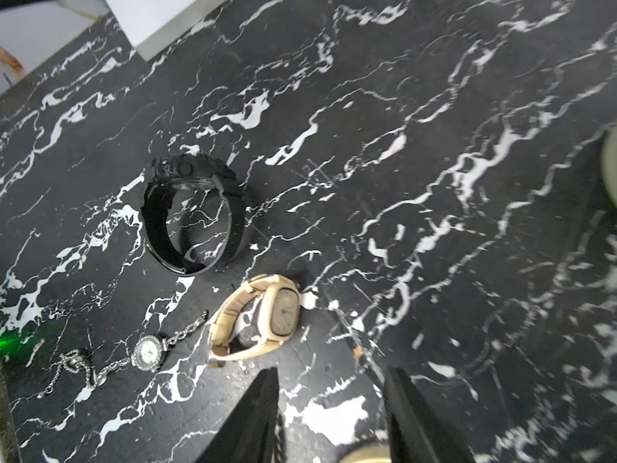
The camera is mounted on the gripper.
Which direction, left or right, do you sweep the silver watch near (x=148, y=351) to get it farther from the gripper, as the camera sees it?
left
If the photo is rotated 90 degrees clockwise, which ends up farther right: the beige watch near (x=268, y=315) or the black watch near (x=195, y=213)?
the black watch
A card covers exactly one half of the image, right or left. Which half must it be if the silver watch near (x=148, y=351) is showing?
right
